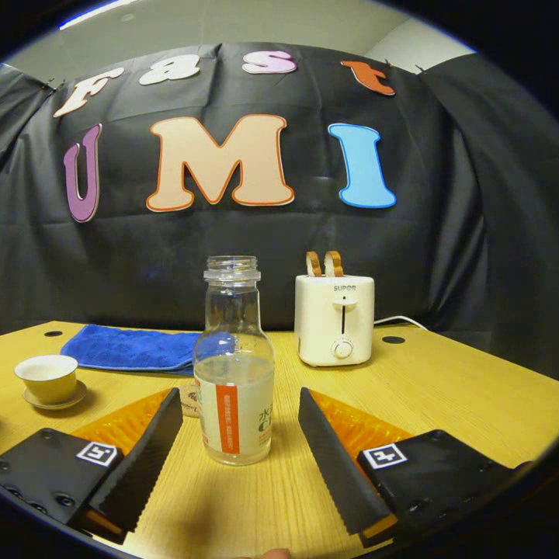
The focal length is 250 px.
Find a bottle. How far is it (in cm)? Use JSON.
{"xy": [232, 350], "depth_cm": 15.7}
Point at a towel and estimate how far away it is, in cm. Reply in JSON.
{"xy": [108, 348], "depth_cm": 40.3}
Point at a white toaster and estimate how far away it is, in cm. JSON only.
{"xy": [335, 300], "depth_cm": 37.3}
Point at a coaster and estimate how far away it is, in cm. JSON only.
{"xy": [73, 401], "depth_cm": 21.6}
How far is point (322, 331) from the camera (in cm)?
38.7
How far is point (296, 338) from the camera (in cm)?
49.5
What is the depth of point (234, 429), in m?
0.16
